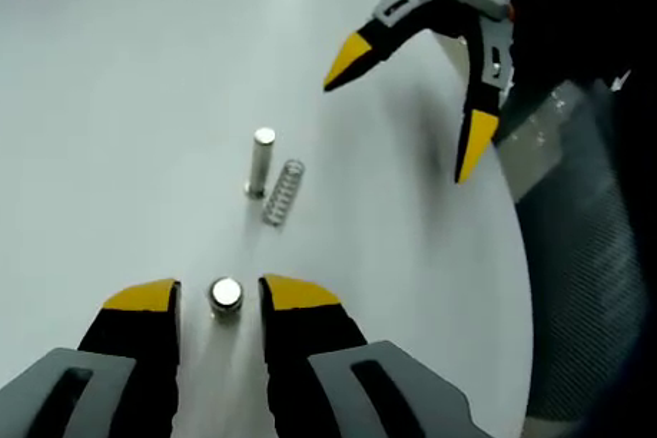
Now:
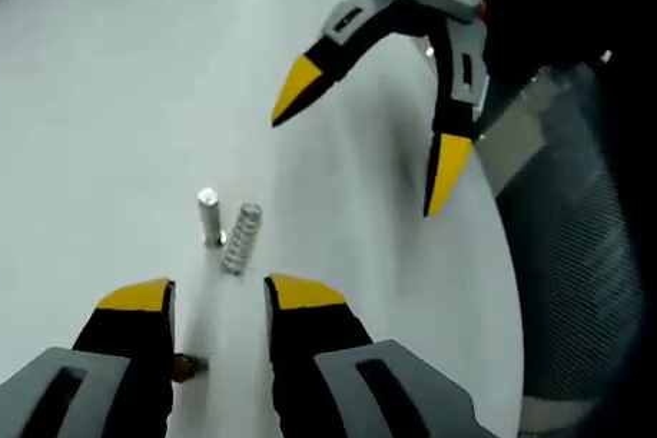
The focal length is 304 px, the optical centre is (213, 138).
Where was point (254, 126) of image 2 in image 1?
[296, 102]
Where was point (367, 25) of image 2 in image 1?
[412, 13]
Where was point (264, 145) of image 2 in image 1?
[305, 119]
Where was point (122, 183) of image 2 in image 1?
[166, 137]
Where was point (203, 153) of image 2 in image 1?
[248, 119]
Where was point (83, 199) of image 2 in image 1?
[125, 147]
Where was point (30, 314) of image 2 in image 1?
[52, 253]
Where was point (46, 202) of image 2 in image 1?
[85, 147]
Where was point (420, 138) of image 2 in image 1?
[448, 129]
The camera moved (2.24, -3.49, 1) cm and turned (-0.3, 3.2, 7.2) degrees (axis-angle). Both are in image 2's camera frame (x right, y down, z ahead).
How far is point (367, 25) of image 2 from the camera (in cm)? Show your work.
Match in image 1: (412, 13)
Lens distortion: too large to triangulate
Depth by eye ≈ 17.5 cm
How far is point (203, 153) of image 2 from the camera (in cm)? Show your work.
Match in image 1: (248, 119)
Lens distortion: small
Corrected for the turn = (248, 119) rotated by (0.3, -3.2, -7.2) degrees = (228, 114)
Shift in y = 114 − 153 = -39 px
Pixels from centre = 114 − 138 = -24 px
Depth = (focal length × move down − pixels from centre × move ahead) / shift = (304 × (-3.49) − (-24) × 1) / (-39) = (-1060.96 − (-24)) / (-39) = -1036.96 / (-39) = 26.6 cm
